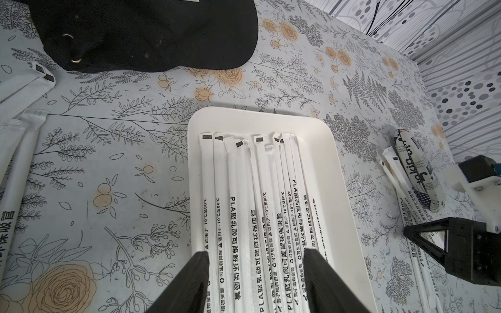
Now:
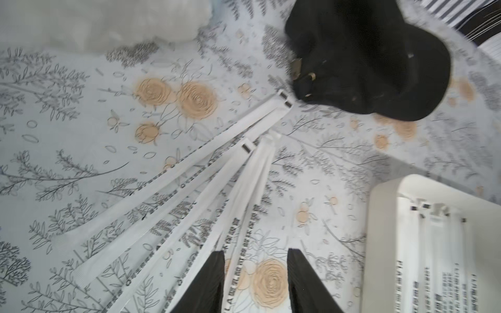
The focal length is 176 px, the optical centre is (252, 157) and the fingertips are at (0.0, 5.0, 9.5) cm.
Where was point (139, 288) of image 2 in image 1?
out of view
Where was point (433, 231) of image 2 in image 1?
[269, 159]
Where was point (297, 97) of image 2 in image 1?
[64, 68]
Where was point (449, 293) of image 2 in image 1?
[290, 208]
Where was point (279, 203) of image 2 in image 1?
[60, 197]
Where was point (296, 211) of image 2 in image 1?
[92, 197]
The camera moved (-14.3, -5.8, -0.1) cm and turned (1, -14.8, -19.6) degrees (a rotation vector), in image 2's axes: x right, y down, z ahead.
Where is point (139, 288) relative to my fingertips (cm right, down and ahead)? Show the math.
In image 1: out of view, so can't triangulate
Depth by eye: about 13.7 cm
Right of the camera: about -8.8 cm
Down from the camera: about 9.6 cm
From the fingertips = (right, down, depth) - fingertips = (-8.8, 9.6, 13.7) - (0.0, 5.0, 9.5) = (-8.8, 4.6, 4.2) cm
Would the fingertips close on that exact spot? no
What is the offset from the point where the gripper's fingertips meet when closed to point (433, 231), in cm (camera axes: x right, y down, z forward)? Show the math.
In image 1: (269, 159)
Lens distortion: small
Corrected for the turn = (269, 159) rotated by (-1, 14.8, 19.6) degrees = (314, 176)
Parallax in x = 314 - 433 = -119 px
Pixels from centre = 314 - 252 = 62 px
Depth = (focal length * move right - pixels from centre * move ahead) / parallax = (176 * (-14.3) - 62 * (-0.1)) / (-119) = (-2516.8 - (-6.2)) / (-119) = -2510.6 / (-119) = 21.1 cm
Right of the camera: about 21.7 cm
Down from the camera: about 8.3 cm
From the fingertips = (right, down, depth) - fingertips = (21.7, 8.3, 21.1) - (0.0, 5.0, 9.5) = (21.7, 3.3, 11.6) cm
Would the fingertips close on that exact spot? no
